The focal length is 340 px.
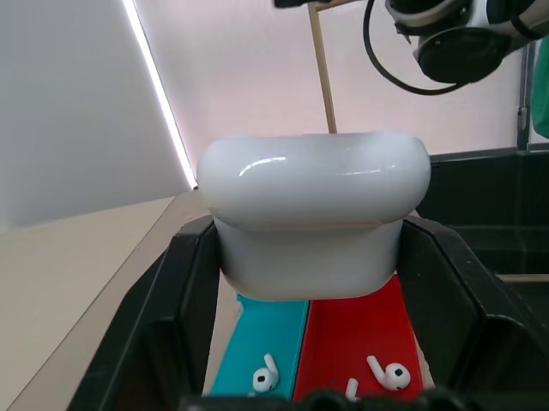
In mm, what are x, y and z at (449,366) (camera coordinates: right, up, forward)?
(36, -32, 68)

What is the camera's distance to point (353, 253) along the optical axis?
8.8 centimetres

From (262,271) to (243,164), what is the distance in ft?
0.104

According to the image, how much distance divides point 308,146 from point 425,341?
0.052 m

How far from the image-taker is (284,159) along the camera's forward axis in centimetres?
7.5

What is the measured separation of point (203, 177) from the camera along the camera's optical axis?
0.249ft

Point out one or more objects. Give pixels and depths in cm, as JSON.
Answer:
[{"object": "case", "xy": [315, 211], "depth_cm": 7.5}]

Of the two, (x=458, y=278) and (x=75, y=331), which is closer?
(x=458, y=278)

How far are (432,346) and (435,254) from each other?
0.066 ft

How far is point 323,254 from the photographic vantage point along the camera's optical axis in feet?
0.291

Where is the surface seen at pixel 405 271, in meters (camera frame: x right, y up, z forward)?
(0.035, -0.017, 0.088)

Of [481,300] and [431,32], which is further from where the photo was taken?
[431,32]

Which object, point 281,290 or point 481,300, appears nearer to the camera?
point 481,300

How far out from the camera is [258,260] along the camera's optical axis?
9.0 centimetres

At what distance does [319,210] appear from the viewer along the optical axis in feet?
0.245

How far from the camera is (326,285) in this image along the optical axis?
0.093 m

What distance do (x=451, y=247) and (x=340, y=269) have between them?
28 mm

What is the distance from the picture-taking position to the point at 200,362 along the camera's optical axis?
0.236 feet
